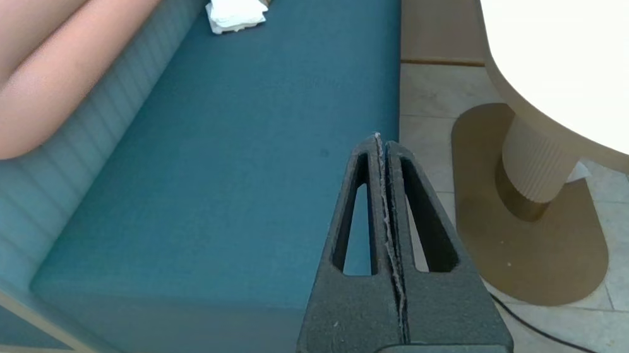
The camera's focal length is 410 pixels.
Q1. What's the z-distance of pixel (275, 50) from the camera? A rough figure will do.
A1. 96 centimeters

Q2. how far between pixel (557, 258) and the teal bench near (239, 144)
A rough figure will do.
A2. 83 centimeters

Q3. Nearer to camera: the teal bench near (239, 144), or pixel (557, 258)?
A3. The teal bench near (239, 144)

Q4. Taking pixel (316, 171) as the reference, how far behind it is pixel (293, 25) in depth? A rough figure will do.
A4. 31 centimeters

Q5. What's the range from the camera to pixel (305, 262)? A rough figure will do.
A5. 61 centimeters

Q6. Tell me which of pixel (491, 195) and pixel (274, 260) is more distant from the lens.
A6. Pixel (491, 195)

